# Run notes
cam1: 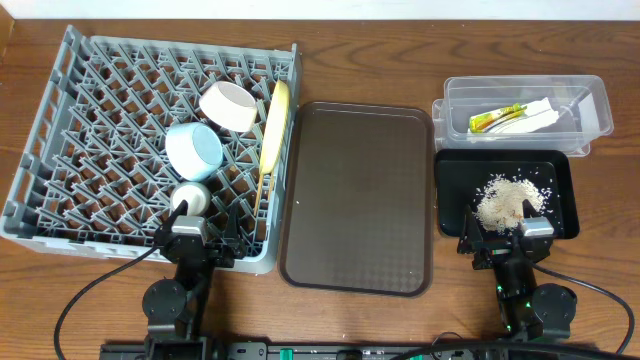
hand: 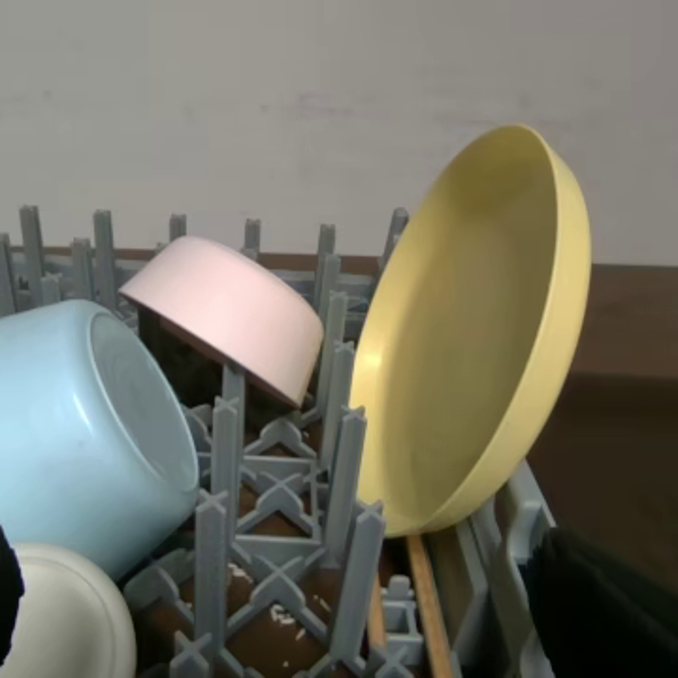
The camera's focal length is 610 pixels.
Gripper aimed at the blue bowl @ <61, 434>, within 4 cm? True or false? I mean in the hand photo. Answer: false
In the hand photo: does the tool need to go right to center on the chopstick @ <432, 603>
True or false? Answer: true
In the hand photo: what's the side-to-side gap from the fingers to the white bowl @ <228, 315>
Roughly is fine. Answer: Maybe 2 cm left.
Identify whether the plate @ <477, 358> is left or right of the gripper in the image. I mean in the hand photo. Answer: Right!
